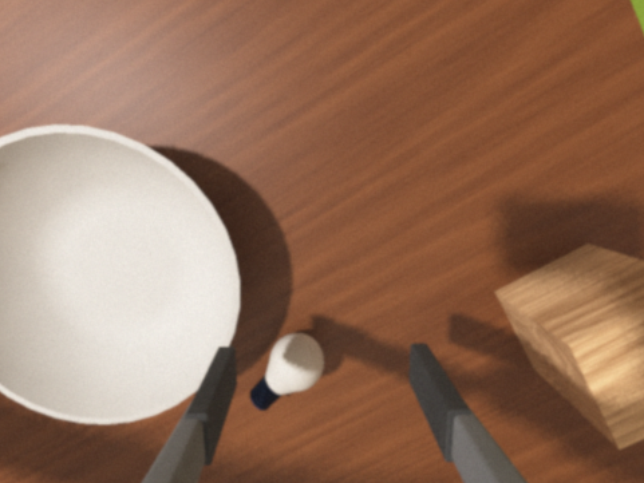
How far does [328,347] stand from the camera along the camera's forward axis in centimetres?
19.6

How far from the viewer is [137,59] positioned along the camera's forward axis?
155mm

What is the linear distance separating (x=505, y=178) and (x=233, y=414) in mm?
201

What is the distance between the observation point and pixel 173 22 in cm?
15.1

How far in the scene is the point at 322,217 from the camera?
0.581 ft

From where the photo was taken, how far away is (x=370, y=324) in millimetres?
193

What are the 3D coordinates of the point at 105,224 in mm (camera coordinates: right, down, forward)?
(-113, -10, 170)

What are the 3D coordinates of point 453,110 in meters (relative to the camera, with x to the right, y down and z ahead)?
(0.065, -0.066, 0.166)

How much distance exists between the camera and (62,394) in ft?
0.549

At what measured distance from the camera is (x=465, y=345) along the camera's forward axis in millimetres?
198

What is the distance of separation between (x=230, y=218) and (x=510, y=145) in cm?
14.8

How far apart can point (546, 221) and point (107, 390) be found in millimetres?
244

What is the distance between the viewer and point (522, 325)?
178 mm
